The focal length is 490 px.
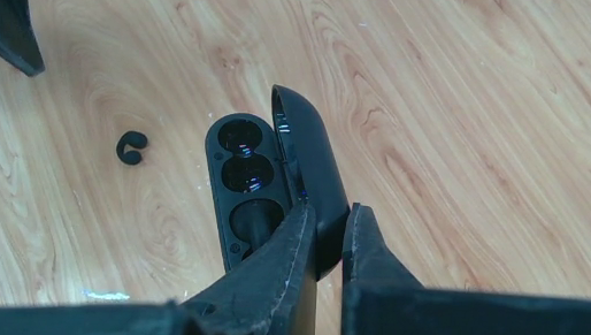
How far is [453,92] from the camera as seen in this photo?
0.460 meters

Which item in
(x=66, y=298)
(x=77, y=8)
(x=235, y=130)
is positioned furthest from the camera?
(x=77, y=8)

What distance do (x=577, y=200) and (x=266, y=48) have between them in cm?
32.0

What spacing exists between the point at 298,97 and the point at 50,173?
0.309m

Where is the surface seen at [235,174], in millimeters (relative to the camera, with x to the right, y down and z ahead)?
(-18, 2, 156)

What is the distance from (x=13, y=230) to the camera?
0.380 metres

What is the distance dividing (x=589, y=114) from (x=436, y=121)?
166 millimetres

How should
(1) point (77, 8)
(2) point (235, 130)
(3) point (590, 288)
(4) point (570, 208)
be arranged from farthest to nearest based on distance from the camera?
(1) point (77, 8) > (4) point (570, 208) > (3) point (590, 288) > (2) point (235, 130)

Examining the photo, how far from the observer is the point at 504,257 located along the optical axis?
1.327 ft

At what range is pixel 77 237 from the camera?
38.2cm

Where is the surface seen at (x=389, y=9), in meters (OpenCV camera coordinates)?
(0.095, -0.159, 0.489)

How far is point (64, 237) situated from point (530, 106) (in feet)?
1.387

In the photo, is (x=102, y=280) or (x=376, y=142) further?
(x=376, y=142)

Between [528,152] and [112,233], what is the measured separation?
1.198ft

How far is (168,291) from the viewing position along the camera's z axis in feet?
1.222

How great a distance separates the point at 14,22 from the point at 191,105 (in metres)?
0.158

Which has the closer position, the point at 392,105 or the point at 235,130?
the point at 235,130

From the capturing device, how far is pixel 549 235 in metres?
0.415

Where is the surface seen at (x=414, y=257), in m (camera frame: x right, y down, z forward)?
(0.098, 0.073, 0.398)

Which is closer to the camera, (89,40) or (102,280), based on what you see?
(102,280)

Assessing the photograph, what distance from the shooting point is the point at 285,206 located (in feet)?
0.488

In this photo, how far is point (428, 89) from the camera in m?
0.459

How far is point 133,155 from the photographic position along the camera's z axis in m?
0.402
